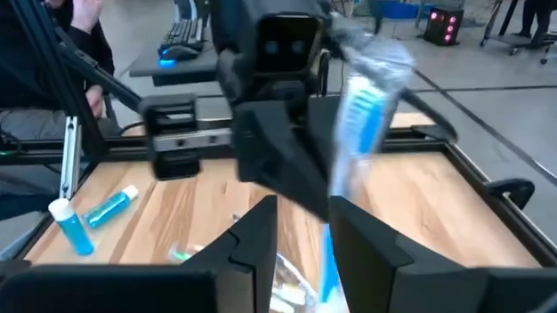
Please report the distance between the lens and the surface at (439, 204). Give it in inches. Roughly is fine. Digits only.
19
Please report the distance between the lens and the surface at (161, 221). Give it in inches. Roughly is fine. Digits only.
18
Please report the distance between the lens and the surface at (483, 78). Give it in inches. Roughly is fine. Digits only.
124
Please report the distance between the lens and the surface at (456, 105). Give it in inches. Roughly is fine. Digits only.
105
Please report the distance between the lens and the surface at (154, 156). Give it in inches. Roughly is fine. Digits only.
7
